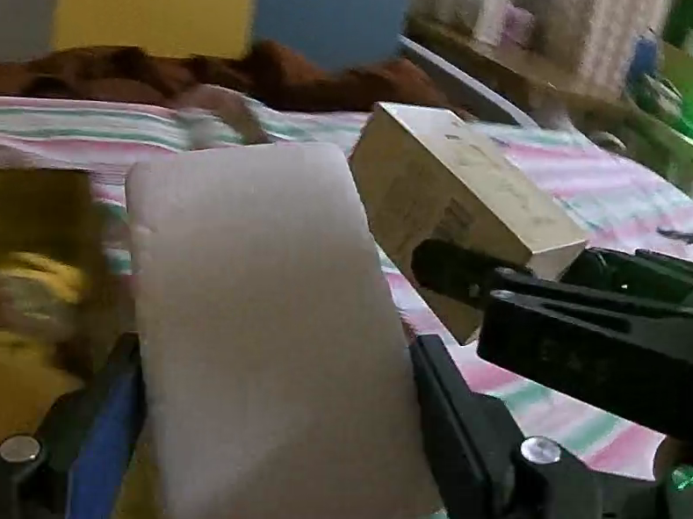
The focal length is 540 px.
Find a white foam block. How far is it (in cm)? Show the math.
Location: (277, 369)
Edges: (144, 371), (401, 328)
Size in the image = sqrt((401 - 144)^2 + (371 - 328)^2) = 261 px
Real size ≈ 5.6 cm
Distance = focal length * real size / size in the image = 540 * 5.6 / 261 = 11.6 cm
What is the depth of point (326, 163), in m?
0.14
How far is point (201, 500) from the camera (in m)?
0.10
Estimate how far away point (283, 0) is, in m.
1.04
